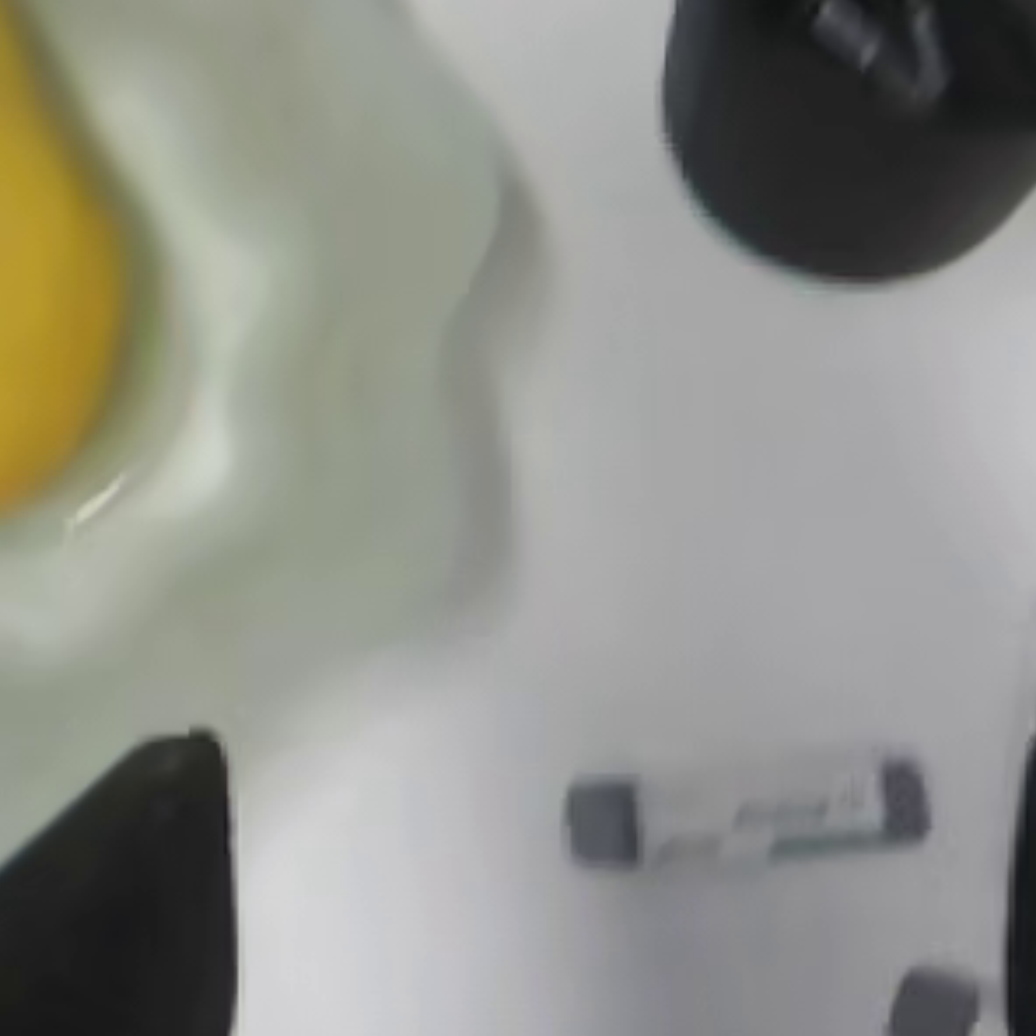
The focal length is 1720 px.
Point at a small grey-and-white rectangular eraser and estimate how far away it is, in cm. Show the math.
Location: (747, 817)
Edge pixels: (569, 827), (924, 795)
Size in the image = √((924 - 569)² + (827 - 795)²) = 356 px
Actual size ≈ 6.7 cm
Distance from the camera = focal length · actual size / size in the image = 1720 · 6.7 / 356 = 32.4 cm
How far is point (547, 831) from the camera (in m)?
0.321
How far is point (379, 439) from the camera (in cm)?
29.1
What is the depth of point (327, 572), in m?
0.292
